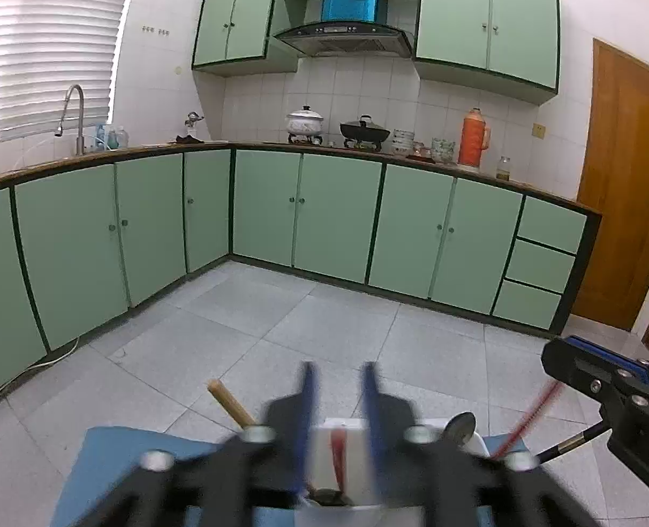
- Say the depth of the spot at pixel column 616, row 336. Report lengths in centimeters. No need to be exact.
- 164 cm
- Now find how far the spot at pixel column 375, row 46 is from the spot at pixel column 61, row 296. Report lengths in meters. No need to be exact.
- 2.11 m
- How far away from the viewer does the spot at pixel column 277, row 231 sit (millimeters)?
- 1987 mm
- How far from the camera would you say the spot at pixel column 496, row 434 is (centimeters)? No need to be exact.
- 93 cm
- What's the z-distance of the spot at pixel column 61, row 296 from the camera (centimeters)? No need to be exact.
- 101 cm
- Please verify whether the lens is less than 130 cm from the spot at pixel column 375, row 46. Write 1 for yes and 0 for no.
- 0
